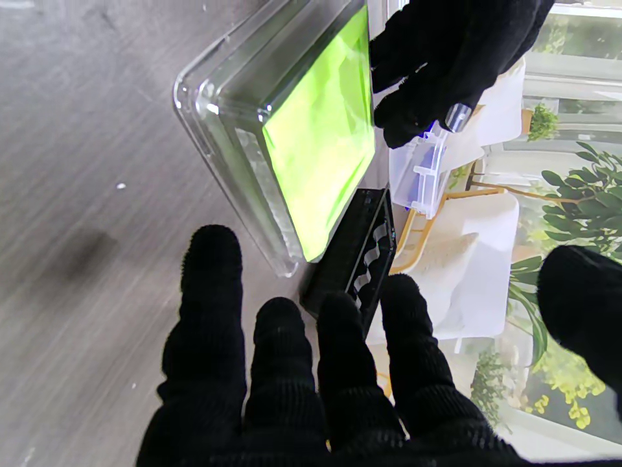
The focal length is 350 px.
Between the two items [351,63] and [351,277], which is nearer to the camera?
[351,63]

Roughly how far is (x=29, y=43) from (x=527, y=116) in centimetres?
89.6

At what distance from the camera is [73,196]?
12.0cm

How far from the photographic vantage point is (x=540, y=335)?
48.6cm

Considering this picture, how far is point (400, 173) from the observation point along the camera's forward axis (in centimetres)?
45.3

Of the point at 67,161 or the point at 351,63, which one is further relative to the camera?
the point at 351,63

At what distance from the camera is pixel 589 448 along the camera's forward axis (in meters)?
0.40

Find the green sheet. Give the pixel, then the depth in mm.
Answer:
(285,144), 172 mm

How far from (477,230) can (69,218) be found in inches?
24.81

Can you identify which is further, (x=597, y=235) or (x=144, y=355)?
(x=597, y=235)

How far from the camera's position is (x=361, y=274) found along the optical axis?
357mm

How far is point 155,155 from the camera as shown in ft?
0.47

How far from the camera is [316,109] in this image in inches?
7.52

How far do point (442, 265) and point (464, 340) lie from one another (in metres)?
0.14

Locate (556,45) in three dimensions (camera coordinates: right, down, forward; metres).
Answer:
(0.588, -0.451, 0.788)

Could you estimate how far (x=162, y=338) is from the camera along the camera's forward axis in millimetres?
175

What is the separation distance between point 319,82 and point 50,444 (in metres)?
0.19

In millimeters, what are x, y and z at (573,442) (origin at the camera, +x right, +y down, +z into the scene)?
(327, 262, 411)
